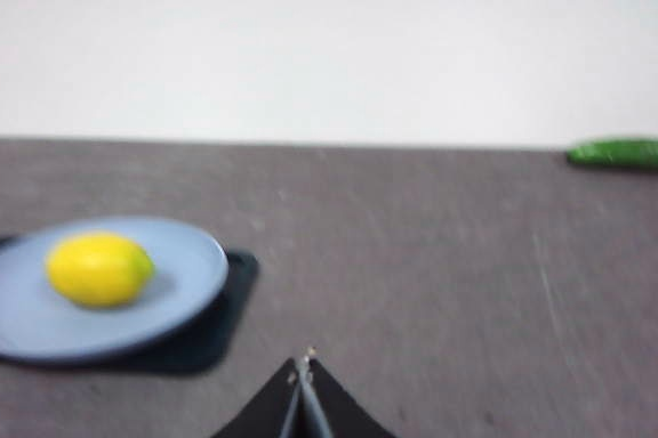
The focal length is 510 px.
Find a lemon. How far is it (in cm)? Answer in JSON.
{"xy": [99, 269], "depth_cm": 36.5}
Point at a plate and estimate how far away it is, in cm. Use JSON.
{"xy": [183, 286], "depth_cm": 41.8}
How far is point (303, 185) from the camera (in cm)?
62.5
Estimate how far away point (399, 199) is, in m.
0.590
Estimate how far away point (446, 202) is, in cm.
57.9
